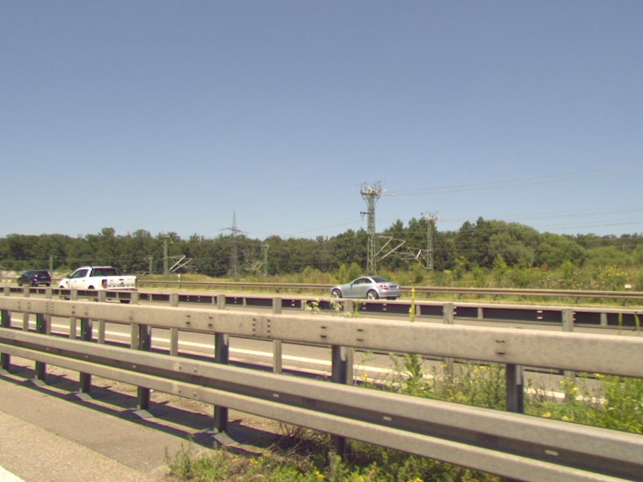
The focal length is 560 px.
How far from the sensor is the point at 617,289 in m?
27.5

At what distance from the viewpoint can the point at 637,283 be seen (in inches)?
1107

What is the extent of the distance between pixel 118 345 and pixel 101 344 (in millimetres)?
336

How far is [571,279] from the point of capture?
30.6 m

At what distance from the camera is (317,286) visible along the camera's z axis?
43231 millimetres

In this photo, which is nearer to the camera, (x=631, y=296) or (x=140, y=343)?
(x=140, y=343)

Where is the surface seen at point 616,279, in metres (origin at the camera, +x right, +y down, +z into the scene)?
(15.13, 1.93, 28.64)

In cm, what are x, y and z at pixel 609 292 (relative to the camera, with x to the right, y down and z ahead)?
(1268, 219, 2453)

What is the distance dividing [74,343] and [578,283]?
85.5 ft

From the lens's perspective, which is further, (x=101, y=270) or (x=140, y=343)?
(x=101, y=270)

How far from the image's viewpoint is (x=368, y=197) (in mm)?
62672

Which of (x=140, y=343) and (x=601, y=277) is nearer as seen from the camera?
(x=140, y=343)

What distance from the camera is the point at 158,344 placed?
12586 millimetres

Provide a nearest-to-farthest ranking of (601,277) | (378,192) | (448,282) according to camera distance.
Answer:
(601,277)
(448,282)
(378,192)

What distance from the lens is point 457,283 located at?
35.1 metres

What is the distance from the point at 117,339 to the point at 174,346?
222 centimetres

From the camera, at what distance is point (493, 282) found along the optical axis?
3461 centimetres

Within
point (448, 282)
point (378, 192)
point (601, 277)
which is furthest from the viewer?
point (378, 192)

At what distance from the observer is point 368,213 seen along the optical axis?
6284 centimetres

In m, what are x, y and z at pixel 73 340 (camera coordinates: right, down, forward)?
(-5.51, 2.17, 12.62)

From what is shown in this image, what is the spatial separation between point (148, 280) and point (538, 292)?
18.1 metres

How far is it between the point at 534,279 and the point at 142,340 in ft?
83.7

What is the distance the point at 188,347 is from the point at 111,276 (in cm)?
1564
